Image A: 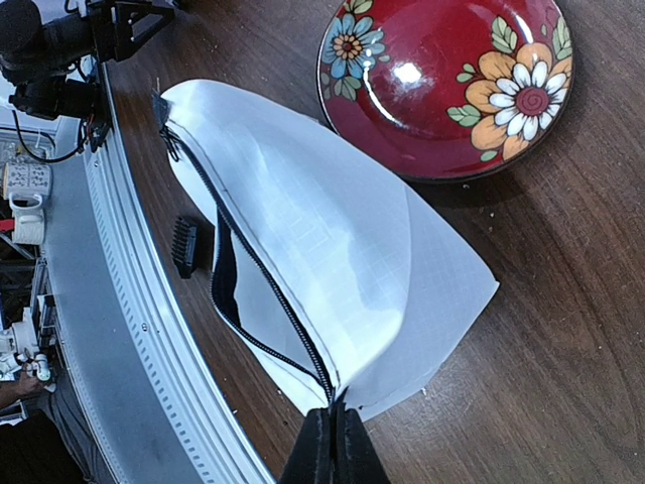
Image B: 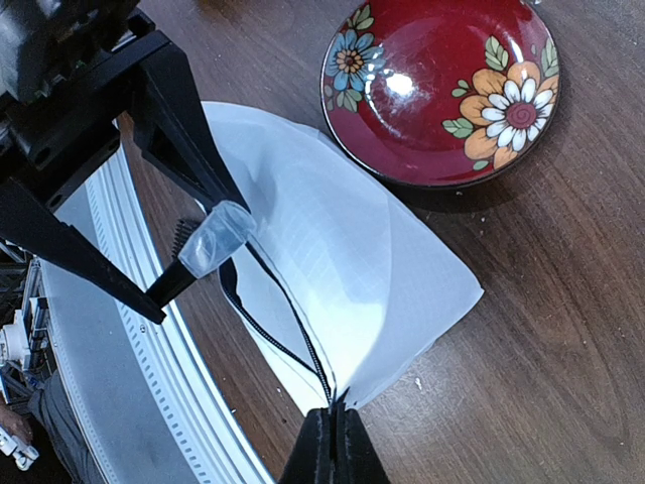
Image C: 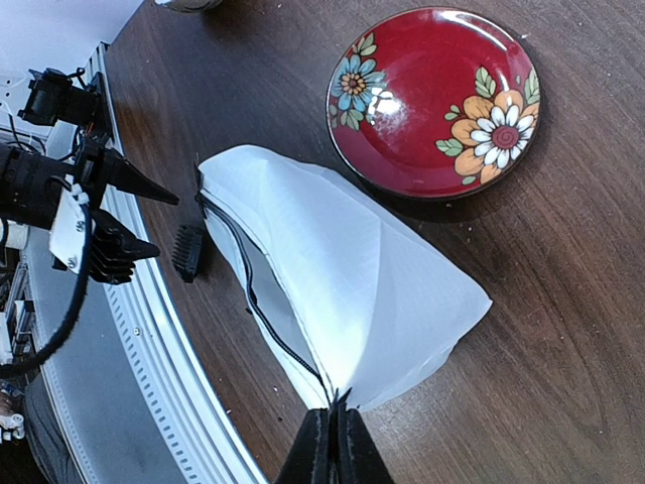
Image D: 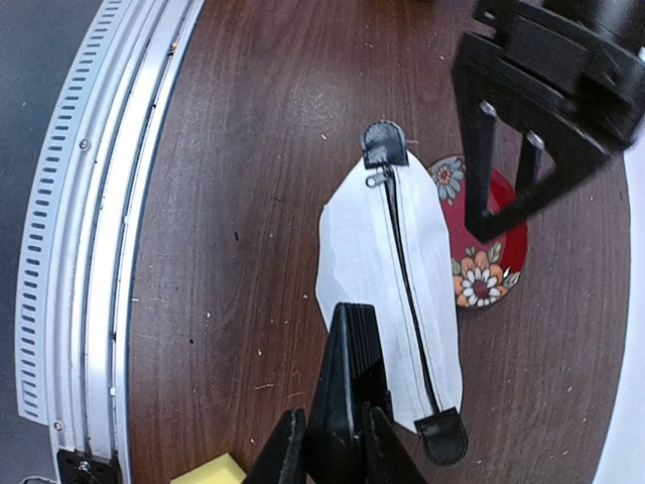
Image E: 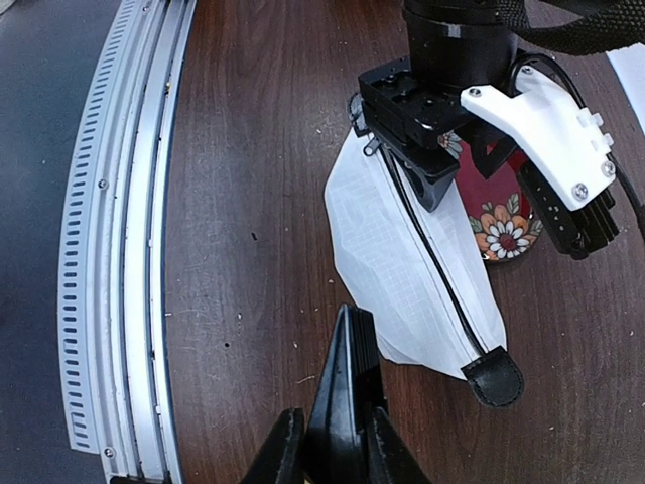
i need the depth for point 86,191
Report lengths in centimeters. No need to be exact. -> 30cm
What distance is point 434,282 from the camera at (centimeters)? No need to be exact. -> 21cm
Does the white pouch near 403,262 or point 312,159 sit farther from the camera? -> point 312,159
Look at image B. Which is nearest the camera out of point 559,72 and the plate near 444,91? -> point 559,72
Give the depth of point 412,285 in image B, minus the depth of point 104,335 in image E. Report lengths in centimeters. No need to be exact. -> -15cm
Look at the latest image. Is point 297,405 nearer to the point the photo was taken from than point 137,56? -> yes
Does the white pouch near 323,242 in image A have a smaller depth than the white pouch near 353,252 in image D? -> yes
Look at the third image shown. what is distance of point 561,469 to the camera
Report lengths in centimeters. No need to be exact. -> 17cm
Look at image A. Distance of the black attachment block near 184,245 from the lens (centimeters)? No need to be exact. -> 30cm
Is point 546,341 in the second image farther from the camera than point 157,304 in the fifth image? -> no
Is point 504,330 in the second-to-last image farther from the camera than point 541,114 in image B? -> yes
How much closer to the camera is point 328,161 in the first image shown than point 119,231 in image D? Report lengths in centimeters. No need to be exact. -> 14cm
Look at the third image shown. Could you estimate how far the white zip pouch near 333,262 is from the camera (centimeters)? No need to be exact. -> 12cm
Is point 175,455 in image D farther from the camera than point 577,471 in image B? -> yes
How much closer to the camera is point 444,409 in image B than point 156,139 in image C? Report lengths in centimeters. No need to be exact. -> 19cm
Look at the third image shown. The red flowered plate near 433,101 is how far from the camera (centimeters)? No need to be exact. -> 23cm
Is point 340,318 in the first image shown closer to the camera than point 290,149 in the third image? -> yes
